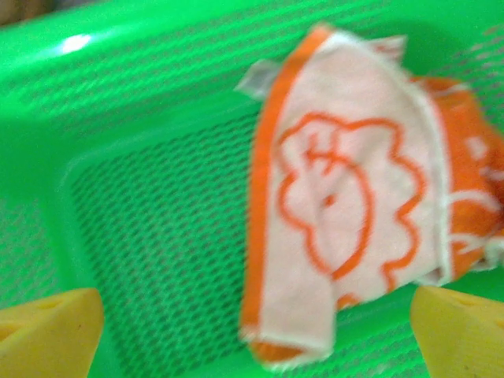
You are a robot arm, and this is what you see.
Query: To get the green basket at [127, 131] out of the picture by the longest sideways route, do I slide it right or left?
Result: right
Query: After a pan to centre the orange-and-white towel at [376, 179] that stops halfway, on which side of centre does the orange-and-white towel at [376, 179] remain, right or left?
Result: right
